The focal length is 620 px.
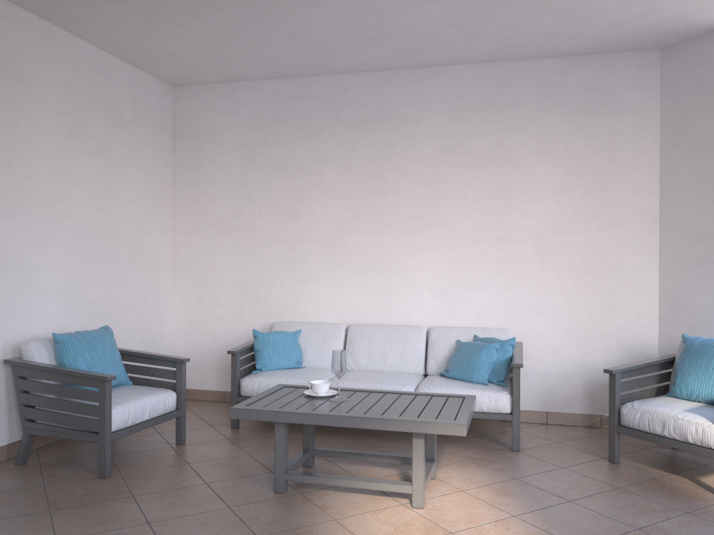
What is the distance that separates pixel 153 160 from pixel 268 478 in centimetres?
312

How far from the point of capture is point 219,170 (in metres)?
5.62

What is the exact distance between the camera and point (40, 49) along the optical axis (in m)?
4.16

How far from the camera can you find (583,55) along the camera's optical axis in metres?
4.82

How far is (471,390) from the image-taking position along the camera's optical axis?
426cm

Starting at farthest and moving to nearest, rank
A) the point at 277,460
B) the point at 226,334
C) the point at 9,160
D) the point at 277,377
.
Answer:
the point at 226,334 > the point at 277,377 > the point at 9,160 > the point at 277,460

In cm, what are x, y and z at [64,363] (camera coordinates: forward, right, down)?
(388, -183, 60)

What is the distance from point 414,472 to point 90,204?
3133 millimetres

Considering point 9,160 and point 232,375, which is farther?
point 232,375

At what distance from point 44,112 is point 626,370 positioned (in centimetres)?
422

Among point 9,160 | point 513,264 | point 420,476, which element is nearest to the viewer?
point 420,476

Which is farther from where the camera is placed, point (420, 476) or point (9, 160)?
point (9, 160)

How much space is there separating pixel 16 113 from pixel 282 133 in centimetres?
215

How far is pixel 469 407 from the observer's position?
3.37 m

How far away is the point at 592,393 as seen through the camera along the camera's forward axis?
4805 mm

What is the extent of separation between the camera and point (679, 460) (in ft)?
13.1

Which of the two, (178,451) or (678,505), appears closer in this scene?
(678,505)

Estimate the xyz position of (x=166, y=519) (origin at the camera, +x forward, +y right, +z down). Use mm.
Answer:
(3017, -927, 1230)

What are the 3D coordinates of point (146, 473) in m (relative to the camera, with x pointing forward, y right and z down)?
(3.68, -1.25, 1.23)

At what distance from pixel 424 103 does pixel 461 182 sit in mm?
735

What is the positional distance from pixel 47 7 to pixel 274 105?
6.48ft

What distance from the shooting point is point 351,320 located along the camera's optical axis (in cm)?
530

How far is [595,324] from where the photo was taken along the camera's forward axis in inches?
189
